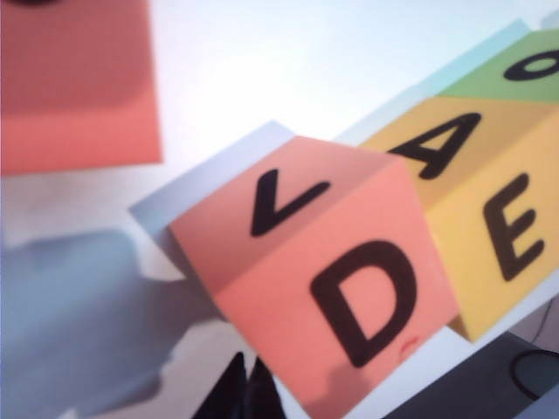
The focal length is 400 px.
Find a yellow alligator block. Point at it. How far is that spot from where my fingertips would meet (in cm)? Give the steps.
Where the fingertips would meet: at (248, 369), depth ≈ 9.5 cm
Yellow alligator block: at (482, 156), depth ≈ 10.1 cm
Ahead = object depth - fingertip depth = 10.1 - 9.5 = 0.6 cm
Right of the fingertips ≈ 5.9 cm
Down from the fingertips ≈ -5.2 cm
Straight-line distance = √(ahead² + right² + down²) = √(0.6² + 5.9² + (-5.2)²) = 7.9 cm
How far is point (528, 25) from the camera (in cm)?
15.5
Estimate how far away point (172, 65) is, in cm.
11.0
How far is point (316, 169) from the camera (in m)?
0.100
